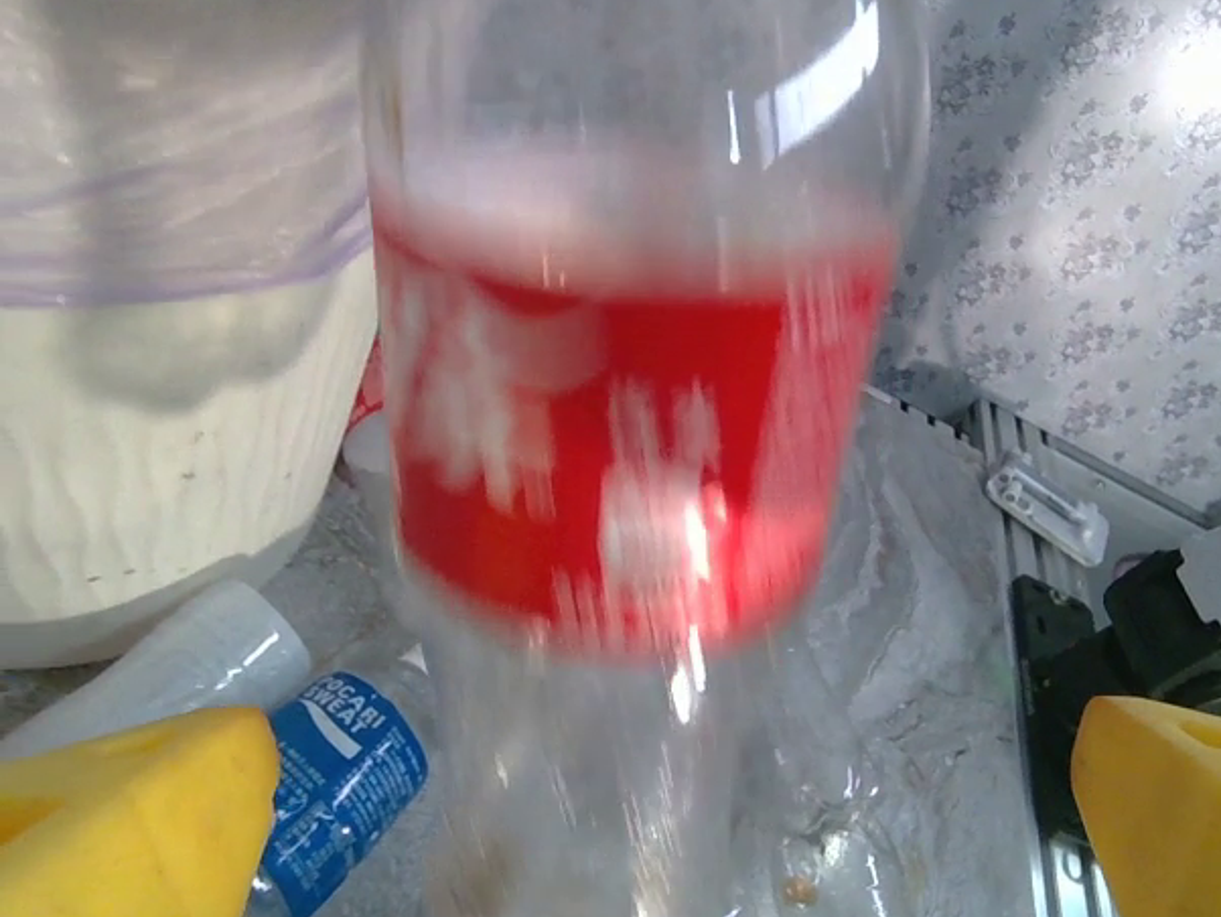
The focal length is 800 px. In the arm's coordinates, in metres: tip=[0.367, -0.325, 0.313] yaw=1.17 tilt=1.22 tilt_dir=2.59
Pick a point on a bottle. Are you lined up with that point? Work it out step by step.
Bottle: at (353, 733)
Spot straight below the gripper: below the picture
Gap right in the picture ≈ -0.037 m
Gap up in the picture ≈ 0.087 m
Picture right, in the arm's axes = (cos(yaw), sin(yaw)) = (cos(1.17), sin(1.17)) = (0.390, 0.921)
Picture up, in the arm's axes = (-sin(yaw), cos(yaw)) = (-0.921, 0.390)
Move = gap right × picture right + gap up × picture up = -0.037 × (0.390, 0.921) + 0.087 × (-0.921, 0.390) = (-0.095, 0.000) m
New position = tip + move = (0.367, -0.325) + (-0.095, 0.000) = (0.272, -0.325) m
Length of the move = √((-0.095)² + 0.000²) = 0.095 m
Lined up (within 0.02 m)? 0.095 ≥ 0.02, so no
